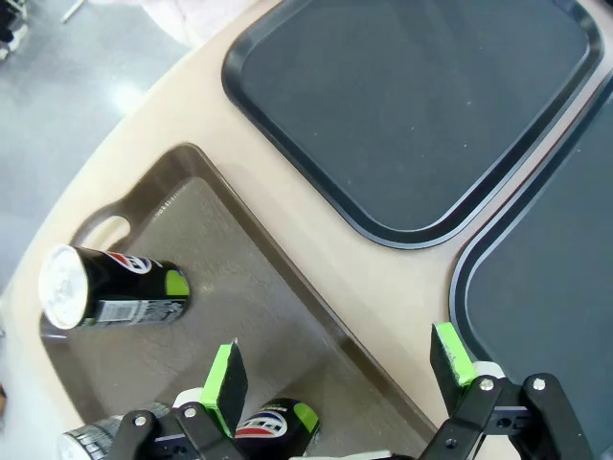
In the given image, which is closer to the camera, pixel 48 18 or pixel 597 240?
pixel 597 240

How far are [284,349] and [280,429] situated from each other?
0.073 m

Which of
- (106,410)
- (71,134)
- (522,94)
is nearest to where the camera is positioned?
(522,94)

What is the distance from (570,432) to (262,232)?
0.780ft

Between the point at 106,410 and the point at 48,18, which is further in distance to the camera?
the point at 48,18

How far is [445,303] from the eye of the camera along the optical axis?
23.7 centimetres

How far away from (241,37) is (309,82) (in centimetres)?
9.2

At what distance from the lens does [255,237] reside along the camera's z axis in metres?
0.273

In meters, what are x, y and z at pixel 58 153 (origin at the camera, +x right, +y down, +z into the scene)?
(-1.112, -0.363, 1.254)

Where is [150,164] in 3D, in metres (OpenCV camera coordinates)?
(-0.151, -0.068, 0.310)

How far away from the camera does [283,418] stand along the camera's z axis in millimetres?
207

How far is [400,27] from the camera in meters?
0.268

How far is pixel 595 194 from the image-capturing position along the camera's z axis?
21.4cm

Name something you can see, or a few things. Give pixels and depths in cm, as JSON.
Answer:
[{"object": "can", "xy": [116, 288], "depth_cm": 19.3}]

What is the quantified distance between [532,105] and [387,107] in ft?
0.419

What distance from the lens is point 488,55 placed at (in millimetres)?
248

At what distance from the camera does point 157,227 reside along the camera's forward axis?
0.974 ft

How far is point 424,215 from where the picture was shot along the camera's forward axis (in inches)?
9.70
